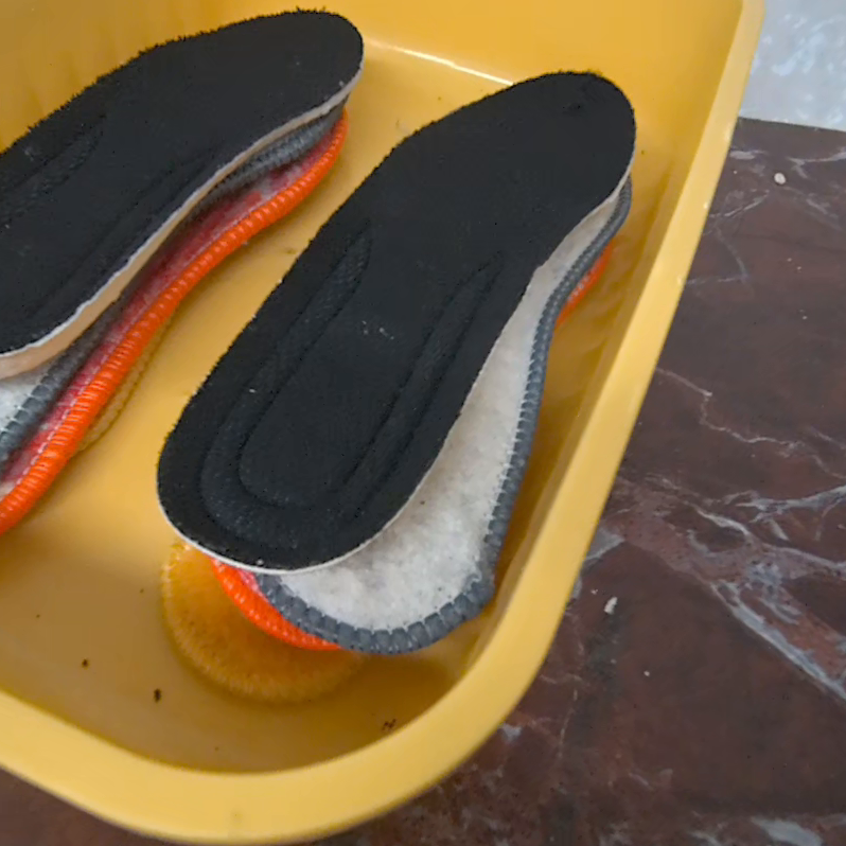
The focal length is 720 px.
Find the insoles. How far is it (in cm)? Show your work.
Pixel: (395, 320)
Edge pixels: (269, 295), (543, 393)
Apparent size = sqrt((543 - 269)^2 + (393 - 295)^2) = 291 px
Real size ≈ 8.1 cm
Depth = focal length * real size / apparent size = 720 * 8.1 / 291 = 20.0 cm
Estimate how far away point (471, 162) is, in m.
0.25
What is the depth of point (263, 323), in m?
0.20
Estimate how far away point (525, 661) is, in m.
0.11
